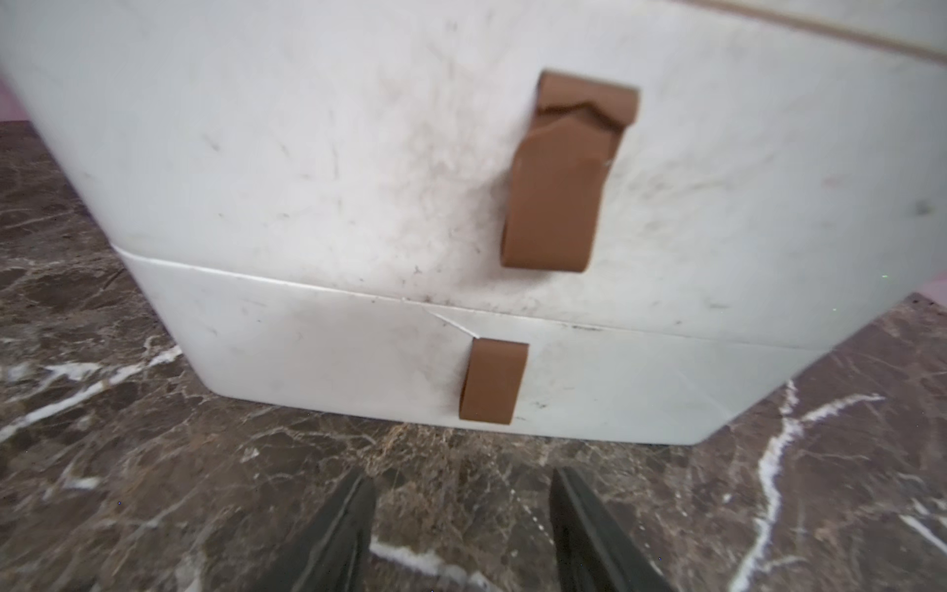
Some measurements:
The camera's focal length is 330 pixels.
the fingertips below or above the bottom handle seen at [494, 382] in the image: below
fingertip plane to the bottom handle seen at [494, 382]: 33 millimeters
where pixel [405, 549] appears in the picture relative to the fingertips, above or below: below
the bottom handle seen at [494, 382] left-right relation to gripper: right
